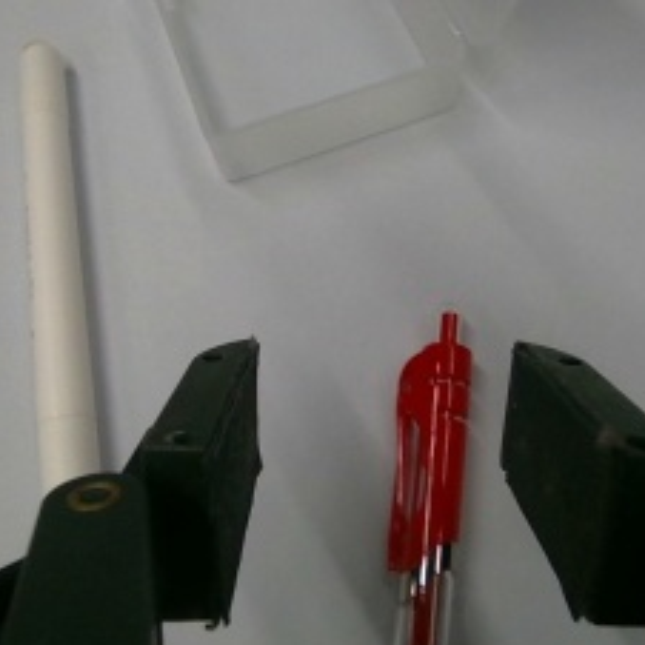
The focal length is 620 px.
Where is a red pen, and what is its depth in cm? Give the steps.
Position in the image: (435, 383)
Edges: (394, 496), (460, 500)
Span in the image = √((460 − 394)² + (500 − 496)²) = 66 px
Physical span ≈ 1.4 cm
Distance from the camera = focal length × physical span / span in the image = 620 × 1.4 / 66 = 13.2 cm
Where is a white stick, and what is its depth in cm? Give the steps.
Position in the image: (67, 435)
Edges: (33, 267), (78, 263)
Span in the image = √((78 − 33)² + (267 − 263)²) = 45 px
Physical span ≈ 1.1 cm
Distance from the camera = focal length × physical span / span in the image = 620 × 1.1 / 45 = 15.2 cm
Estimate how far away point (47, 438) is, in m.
0.14
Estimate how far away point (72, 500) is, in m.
0.07
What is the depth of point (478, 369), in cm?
14.8
